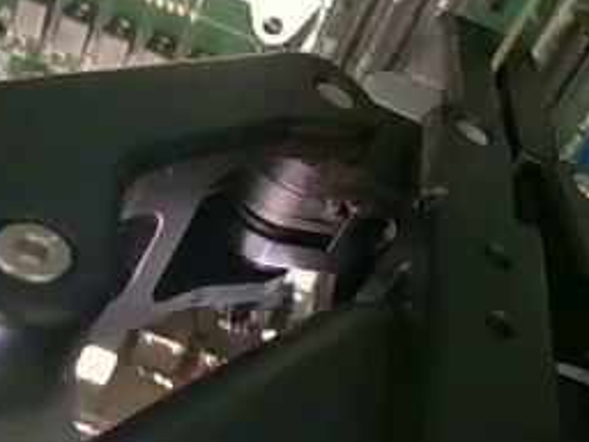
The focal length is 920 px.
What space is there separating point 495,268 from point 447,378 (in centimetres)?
2.0

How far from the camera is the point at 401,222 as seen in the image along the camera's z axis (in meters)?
0.112

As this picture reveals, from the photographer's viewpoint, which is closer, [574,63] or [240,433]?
[240,433]

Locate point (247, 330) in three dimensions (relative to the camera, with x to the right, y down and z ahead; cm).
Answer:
(-1.3, 3.2, 27.7)

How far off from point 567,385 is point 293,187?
4.1cm

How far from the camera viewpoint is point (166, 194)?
0.329 feet

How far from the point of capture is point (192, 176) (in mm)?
101

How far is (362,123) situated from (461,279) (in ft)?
0.111

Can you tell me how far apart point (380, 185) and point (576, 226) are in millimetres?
26

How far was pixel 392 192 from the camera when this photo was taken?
12.0cm

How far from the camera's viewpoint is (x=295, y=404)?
0.258ft

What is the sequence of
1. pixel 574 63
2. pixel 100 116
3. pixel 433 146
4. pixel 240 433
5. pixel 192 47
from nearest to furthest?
pixel 240 433 → pixel 100 116 → pixel 433 146 → pixel 574 63 → pixel 192 47

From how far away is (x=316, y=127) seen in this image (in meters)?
0.111

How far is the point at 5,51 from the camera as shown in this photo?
0.237 meters

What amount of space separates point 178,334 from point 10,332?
20.3 centimetres

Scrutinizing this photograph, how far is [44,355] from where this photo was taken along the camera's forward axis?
7.5cm

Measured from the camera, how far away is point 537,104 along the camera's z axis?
0.144m

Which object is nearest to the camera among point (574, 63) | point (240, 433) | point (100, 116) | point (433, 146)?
point (240, 433)

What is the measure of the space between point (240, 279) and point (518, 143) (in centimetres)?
4.8

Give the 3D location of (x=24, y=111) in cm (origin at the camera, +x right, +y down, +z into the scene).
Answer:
(-2.6, -1.1, 9.2)

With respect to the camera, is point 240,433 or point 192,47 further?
point 192,47

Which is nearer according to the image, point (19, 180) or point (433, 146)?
point (19, 180)

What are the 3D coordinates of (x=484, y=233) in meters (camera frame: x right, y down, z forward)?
(0.021, 0.001, 0.099)
